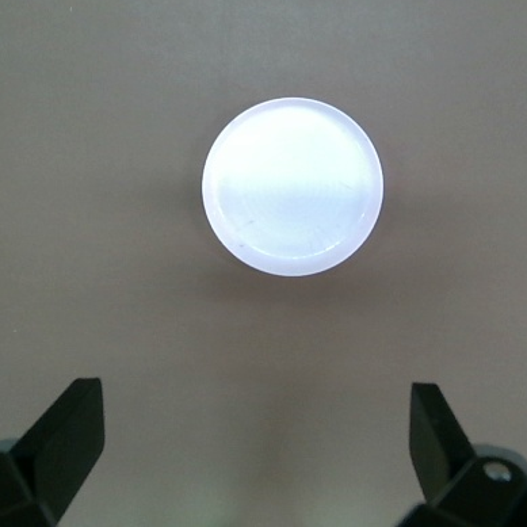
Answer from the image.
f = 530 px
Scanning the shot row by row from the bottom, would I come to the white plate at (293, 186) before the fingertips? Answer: No.
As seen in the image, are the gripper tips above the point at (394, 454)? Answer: Yes.
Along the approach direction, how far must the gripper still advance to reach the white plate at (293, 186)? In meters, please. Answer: 0.387 meters.
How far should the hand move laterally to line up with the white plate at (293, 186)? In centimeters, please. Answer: Right by 1.2 centimeters.
